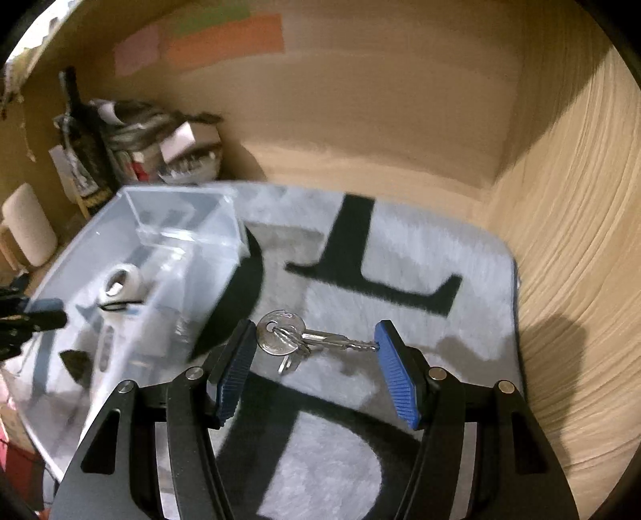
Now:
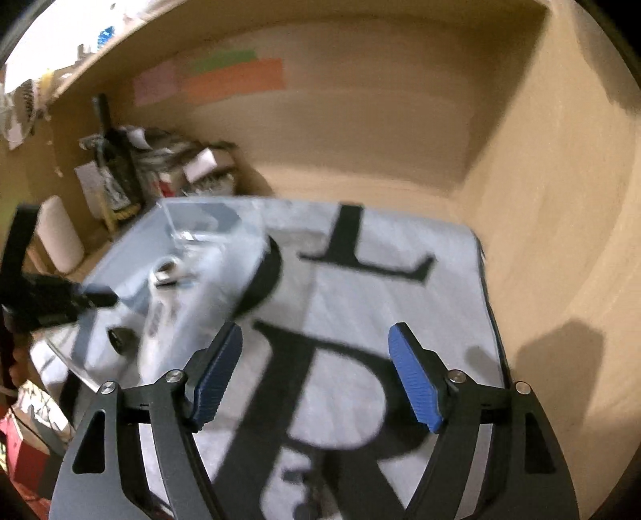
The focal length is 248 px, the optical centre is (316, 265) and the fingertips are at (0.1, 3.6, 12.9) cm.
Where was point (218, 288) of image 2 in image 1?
[181, 307]
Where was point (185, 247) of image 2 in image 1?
[151, 246]
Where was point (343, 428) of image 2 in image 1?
[325, 511]
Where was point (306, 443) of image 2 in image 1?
out of view
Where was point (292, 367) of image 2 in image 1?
[266, 432]
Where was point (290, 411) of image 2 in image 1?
[261, 486]
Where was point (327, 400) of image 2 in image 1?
[307, 477]
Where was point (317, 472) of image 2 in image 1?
out of view
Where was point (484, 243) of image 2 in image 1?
[522, 266]
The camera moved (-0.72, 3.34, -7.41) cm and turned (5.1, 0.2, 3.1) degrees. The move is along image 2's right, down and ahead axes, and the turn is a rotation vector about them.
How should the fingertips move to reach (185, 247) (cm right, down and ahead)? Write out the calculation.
Same point in image 1: (151, 246)
Lens distortion: too large to triangulate
Depth by eye ≈ 31.4 cm
Right of the camera ≈ -18.4 cm
Down from the camera ≈ -2.5 cm
From the fingertips = (right, down, depth) - fingertips = (-18.4, -2.5, 31.4) - (0.1, 3.6, 12.9) = (-18.5, -6.1, 18.5) cm
Would closing now pinch that exact spot? no
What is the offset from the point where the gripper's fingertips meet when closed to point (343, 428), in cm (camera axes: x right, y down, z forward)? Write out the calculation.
Same point in image 1: (325, 511)
Lens distortion: too large to triangulate
Depth by eye ≈ 15.4 cm
Right of the camera ≈ 2.0 cm
Down from the camera ≈ 12.1 cm
From the fingertips = (right, down, depth) - fingertips = (2.0, 12.1, 15.4) - (0.1, 3.6, 12.9) = (1.9, 8.5, 2.5) cm
Would closing now pinch that exact spot? no
